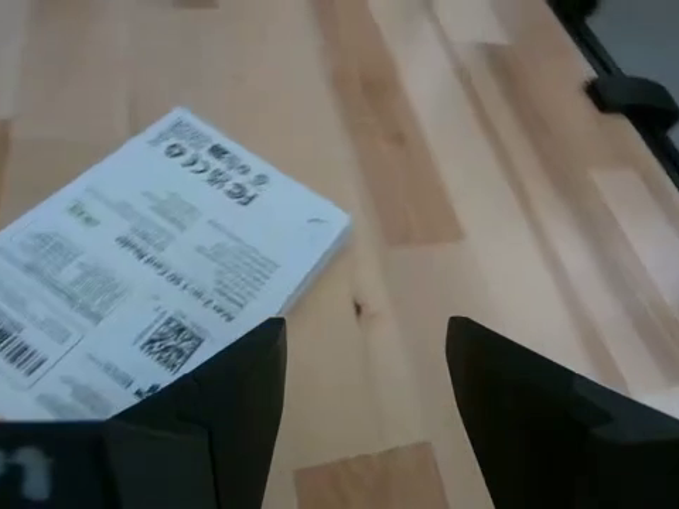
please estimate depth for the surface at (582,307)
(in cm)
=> Approximately 19.6 cm
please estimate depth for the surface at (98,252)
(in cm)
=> Approximately 14.1 cm
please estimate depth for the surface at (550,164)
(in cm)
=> Approximately 24.1 cm
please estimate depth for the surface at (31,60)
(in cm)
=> Approximately 19.7 cm
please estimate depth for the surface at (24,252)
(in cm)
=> Approximately 13.6 cm
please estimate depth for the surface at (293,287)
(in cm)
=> Approximately 15.1 cm
